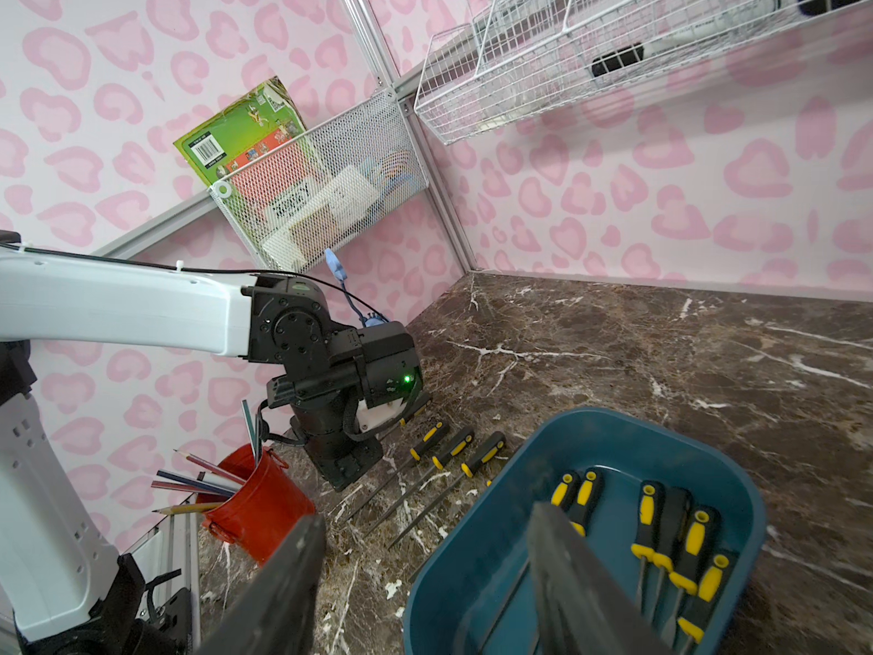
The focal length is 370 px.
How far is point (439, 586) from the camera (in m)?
0.303
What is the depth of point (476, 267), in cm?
91.1
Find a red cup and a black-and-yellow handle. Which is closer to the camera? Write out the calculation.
Red cup: at (252, 522), depth ≈ 43.7 cm
Black-and-yellow handle: at (702, 531), depth ≈ 27.3 cm
Comparison: 27.3 < 43.7
Answer: black-and-yellow handle
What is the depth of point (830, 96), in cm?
34.2
